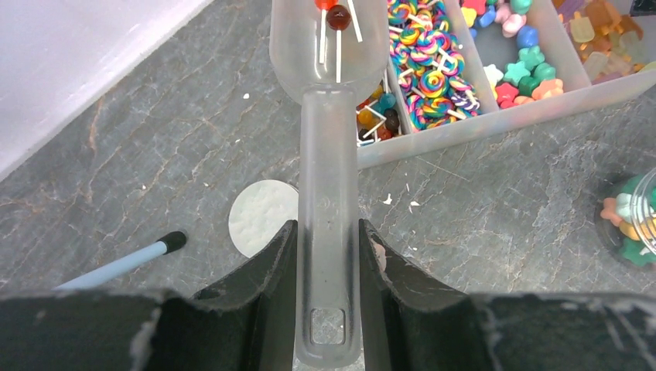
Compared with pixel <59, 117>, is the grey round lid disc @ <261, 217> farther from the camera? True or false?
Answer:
False
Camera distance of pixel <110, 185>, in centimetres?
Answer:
39.3 cm
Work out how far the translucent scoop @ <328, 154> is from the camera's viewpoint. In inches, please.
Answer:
5.8 in
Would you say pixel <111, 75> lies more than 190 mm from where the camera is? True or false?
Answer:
True
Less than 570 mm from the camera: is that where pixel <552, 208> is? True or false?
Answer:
True
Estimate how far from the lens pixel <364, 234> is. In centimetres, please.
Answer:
12.3 cm
